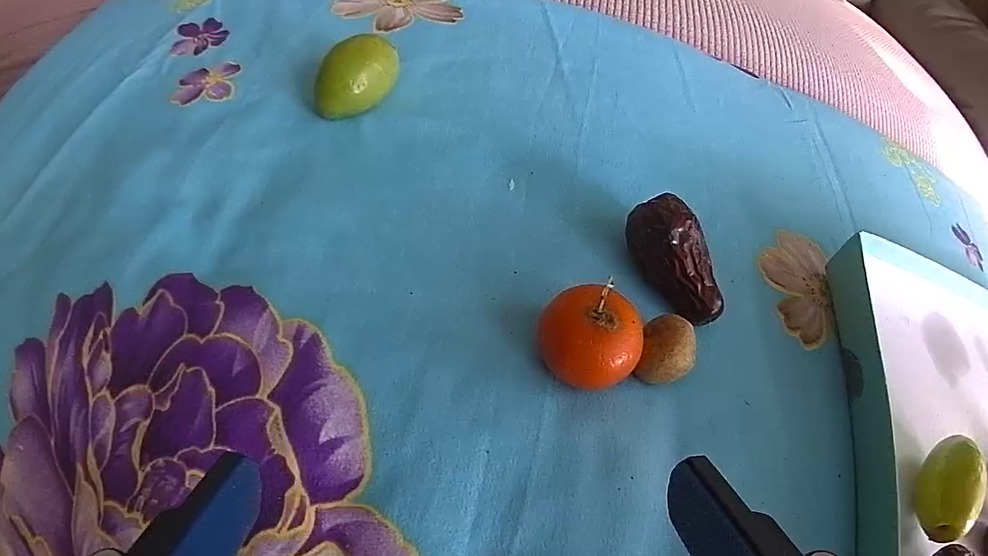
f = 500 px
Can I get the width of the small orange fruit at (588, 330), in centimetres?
3
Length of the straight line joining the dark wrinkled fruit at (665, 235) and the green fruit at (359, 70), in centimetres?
16
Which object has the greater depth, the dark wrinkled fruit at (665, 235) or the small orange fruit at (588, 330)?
dark wrinkled fruit
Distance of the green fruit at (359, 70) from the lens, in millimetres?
216
